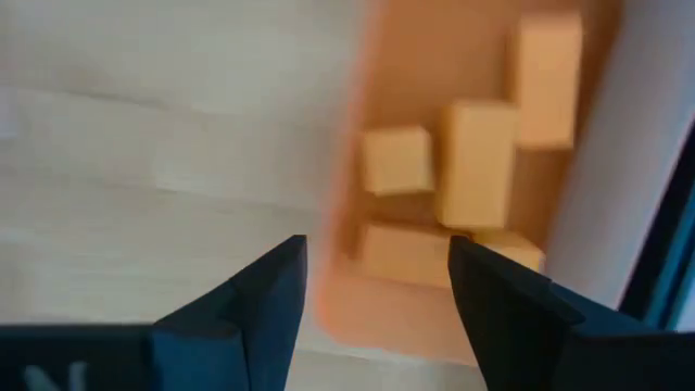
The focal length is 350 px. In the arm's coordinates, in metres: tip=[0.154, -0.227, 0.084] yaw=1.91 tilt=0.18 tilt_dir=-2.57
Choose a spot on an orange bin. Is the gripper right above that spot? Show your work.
Orange bin: pixel (391, 316)
Going straight down, the gripper lands at: (372, 195)
Error right in the picture ~ 0.015 m
Error up in the picture ~ -0.083 m
Picture right, in the arm's axes = (cos(yaw), sin(yaw)) = (cos(1.91), sin(1.91)) = (-0.333, 0.943)
Picture up, in the arm's axes = (-sin(yaw), cos(yaw)) = (-0.943, -0.333)
Move = error right * picture right + error up * picture up = 0.015 * (-0.333, 0.943) + (-0.083) * (-0.943, -0.333) = (0.073, 0.042) m
New position = tip + move = (0.154, -0.227) + (0.073, 0.042) = (0.227, -0.185) m
Length of the move = sqrt(0.073**2 + 0.042**2) = 0.084 m
Lined up (within 0.02 m)? 0.084 >= 0.02, so no
